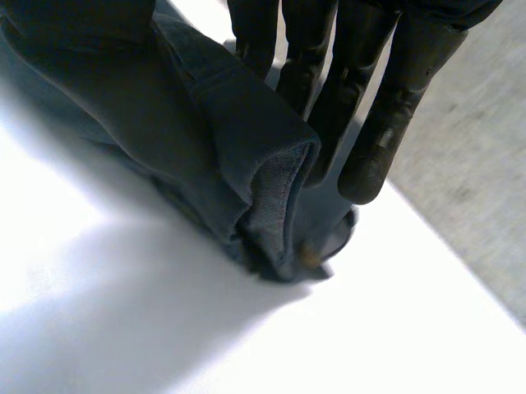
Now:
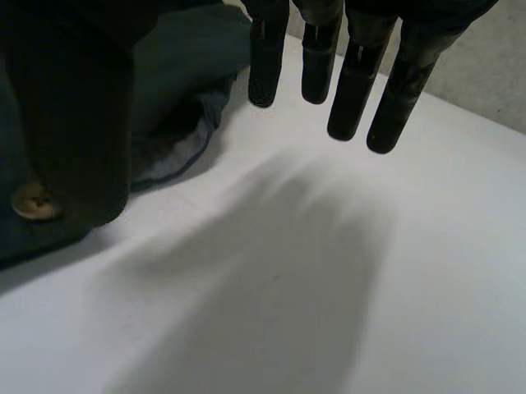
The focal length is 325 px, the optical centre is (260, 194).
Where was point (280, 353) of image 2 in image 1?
out of view
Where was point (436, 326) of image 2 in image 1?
out of view
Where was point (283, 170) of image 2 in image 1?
out of view
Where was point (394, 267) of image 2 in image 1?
out of view
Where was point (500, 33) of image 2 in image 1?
out of view
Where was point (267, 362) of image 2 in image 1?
out of view
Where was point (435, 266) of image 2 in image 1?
out of view
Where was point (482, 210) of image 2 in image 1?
out of view
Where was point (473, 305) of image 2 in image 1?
out of view
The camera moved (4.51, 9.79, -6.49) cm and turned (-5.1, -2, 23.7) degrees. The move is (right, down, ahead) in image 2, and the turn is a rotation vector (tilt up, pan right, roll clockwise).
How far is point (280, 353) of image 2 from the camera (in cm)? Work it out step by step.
In image 1: out of view, so can't triangulate
Estimated depth ≈ 12.2 cm
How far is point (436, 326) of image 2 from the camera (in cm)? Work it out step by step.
In image 1: out of view, so can't triangulate
Estimated depth ≈ 15.3 cm
